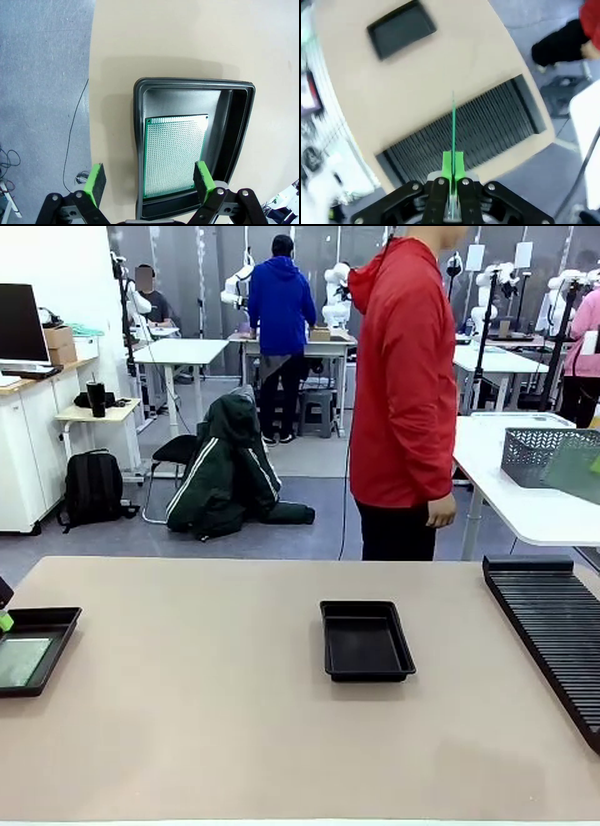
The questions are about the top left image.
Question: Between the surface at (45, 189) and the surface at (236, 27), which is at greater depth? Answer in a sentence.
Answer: Of the pair the surface at (45, 189) and the surface at (236, 27), the one farther out is the surface at (45, 189).

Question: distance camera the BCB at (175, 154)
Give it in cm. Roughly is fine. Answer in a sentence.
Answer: The depth of the BCB at (175, 154) is 21 centimetres.

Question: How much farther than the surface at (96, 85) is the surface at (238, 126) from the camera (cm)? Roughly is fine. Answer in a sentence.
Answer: The range offset of the surface at (238, 126) beyond the surface at (96, 85) is 4 centimetres.

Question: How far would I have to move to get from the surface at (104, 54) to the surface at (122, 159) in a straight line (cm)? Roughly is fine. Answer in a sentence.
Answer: As the crow flies, the surface at (104, 54) to the surface at (122, 159) is 11 centimetres.

